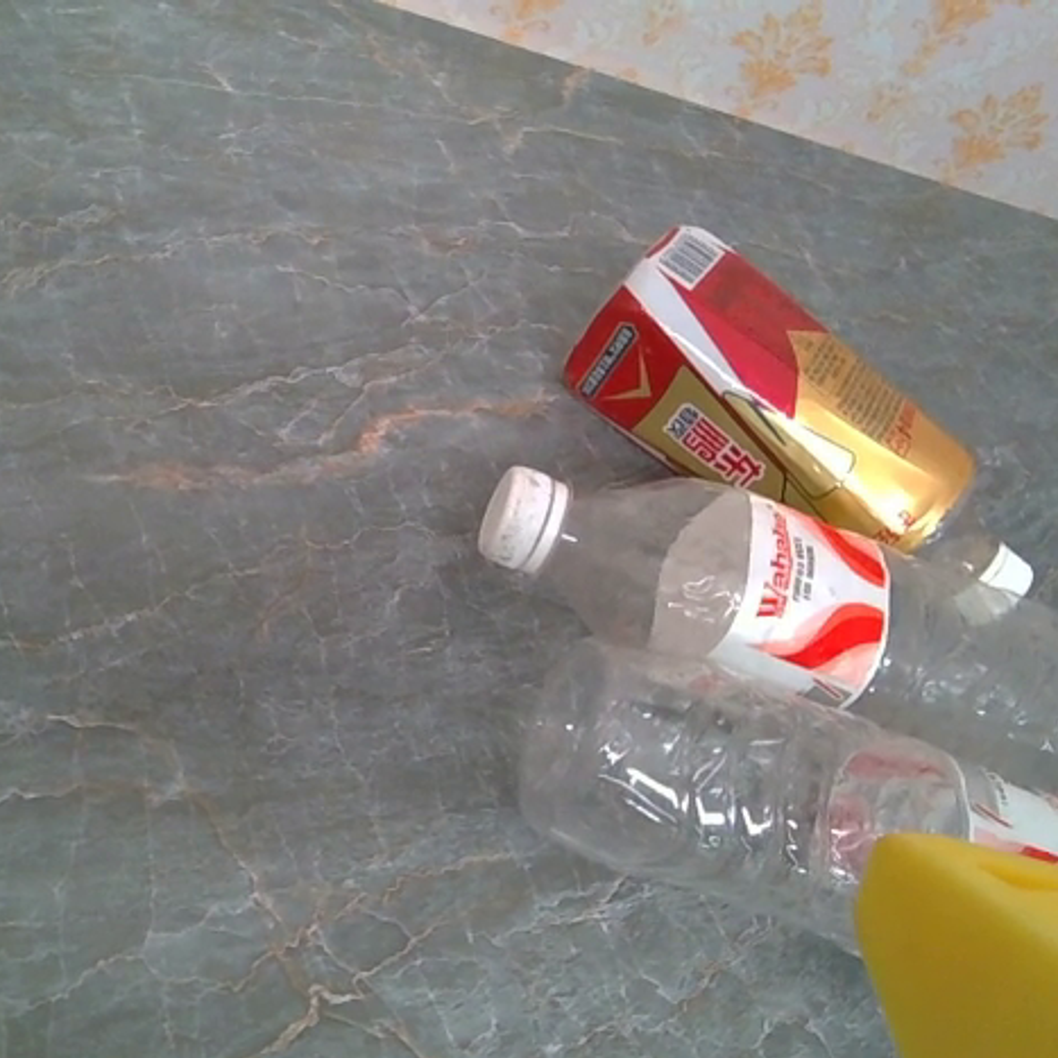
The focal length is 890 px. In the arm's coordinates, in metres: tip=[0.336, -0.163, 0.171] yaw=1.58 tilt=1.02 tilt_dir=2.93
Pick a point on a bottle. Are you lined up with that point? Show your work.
Bottle: at (698, 780)
Going straight down, the gripper lands at: (214, 986)
Gap right in the picture ≈ 0.108 m
Gap up in the picture ≈ 0.044 m
Picture right, in the arm's axes = (cos(yaw), sin(yaw)) = (cos(1.58), sin(1.58)) = (-0.009, 1.000)
Picture up, in the arm's axes = (-sin(yaw), cos(yaw)) = (-1.000, -0.009)
Move = gap right × picture right + gap up × picture up = 0.108 × (-0.009, 1.000) + 0.044 × (-1.000, -0.009) = (-0.045, 0.108) m
New position = tip + move = (0.336, -0.163) + (-0.045, 0.108) = (0.291, -0.055) m
Distance to move = √((-0.045)² + 0.108²) = 0.117 m
Lined up (within 0.02 m)? 0.117 ≥ 0.02, so no
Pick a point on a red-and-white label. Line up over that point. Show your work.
Red-and-white label: at (809, 628)
Going straight down, the gripper lands at: (214, 986)
Gap right in the picture ≈ 0.157 m
Gap up in the picture ≈ 0.094 m
Picture right, in the arm's axes = (cos(yaw), sin(yaw)) = (cos(1.58), sin(1.58)) = (-0.009, 1.000)
Picture up, in the arm's axes = (-sin(yaw), cos(yaw)) = (-1.000, -0.009)
Move = gap right × picture right + gap up × picture up = 0.157 × (-0.009, 1.000) + 0.094 × (-1.000, -0.009) = (-0.095, 0.156) m
New position = tip + move = (0.336, -0.163) + (-0.095, 0.156) = (0.241, -0.007) m
Distance to move = √((-0.095)² + 0.156²) = 0.183 m
Lined up already (within 0.02 m)? 0.183 ≥ 0.02, so no
